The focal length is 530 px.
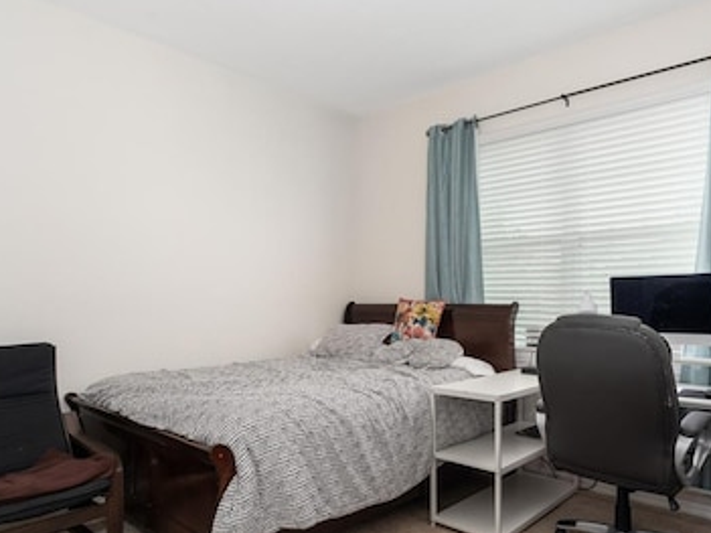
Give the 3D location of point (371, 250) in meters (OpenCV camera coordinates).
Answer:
(0.15, -0.12, 4.65)

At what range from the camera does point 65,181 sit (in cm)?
313

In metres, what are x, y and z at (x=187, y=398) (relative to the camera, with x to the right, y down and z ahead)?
(-0.77, 0.62, 2.45)

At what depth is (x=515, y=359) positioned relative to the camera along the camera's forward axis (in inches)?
133

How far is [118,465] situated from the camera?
2.34 m

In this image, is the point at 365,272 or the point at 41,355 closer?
the point at 41,355

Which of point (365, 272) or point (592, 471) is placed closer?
point (592, 471)

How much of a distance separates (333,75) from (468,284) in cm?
180

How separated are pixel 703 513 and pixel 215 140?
3784 mm

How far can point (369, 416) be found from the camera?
2392 millimetres

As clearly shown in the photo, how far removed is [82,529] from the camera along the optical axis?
8.42 ft

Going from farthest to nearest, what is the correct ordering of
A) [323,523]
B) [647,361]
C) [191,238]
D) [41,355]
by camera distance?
[191,238], [41,355], [323,523], [647,361]

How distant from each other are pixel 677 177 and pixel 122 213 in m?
3.26

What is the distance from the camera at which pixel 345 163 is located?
4.81 metres

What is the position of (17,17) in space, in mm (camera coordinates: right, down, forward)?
(-1772, -1289, 3024)

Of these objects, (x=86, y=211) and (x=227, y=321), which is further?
(x=227, y=321)

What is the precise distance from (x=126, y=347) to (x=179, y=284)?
53 centimetres

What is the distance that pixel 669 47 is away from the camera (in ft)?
10.0

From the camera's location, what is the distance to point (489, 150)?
3.89 meters

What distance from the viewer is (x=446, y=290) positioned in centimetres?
392

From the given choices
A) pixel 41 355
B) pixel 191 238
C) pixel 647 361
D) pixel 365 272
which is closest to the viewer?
pixel 647 361

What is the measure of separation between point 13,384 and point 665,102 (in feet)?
12.4

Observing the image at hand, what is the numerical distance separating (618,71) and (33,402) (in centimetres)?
371
